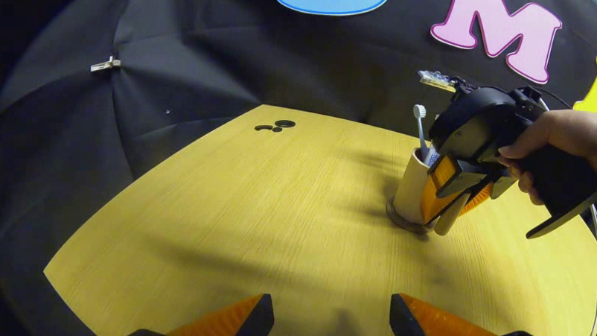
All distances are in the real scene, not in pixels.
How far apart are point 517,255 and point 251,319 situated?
16.79 inches

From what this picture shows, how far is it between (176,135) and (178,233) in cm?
46.6

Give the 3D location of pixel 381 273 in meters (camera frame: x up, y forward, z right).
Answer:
(-0.137, 0.238, 0.094)

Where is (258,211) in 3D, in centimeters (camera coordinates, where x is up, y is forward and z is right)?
(-6.6, 31.9, -5.6)

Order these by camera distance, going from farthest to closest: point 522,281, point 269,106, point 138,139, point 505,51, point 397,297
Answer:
1. point 269,106
2. point 138,139
3. point 505,51
4. point 522,281
5. point 397,297

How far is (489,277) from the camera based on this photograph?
8.57 inches

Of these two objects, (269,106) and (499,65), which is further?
(269,106)

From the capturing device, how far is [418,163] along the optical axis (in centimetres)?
28.1

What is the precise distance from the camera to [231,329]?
0.090 meters

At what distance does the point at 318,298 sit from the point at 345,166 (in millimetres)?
295

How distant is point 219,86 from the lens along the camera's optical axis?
633 mm

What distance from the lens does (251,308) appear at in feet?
0.382

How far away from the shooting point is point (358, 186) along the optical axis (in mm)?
393

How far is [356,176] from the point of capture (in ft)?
1.384

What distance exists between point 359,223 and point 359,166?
0.170 m

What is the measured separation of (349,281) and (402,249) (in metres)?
0.095

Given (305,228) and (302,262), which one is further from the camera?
(305,228)

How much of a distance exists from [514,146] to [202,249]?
1.112 ft

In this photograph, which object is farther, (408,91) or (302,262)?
(408,91)

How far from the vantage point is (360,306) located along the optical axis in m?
0.198

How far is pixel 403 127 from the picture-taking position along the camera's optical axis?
0.629 m

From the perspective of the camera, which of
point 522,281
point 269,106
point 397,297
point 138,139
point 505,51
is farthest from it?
point 269,106

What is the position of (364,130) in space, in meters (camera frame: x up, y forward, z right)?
(0.118, 0.625, 0.176)
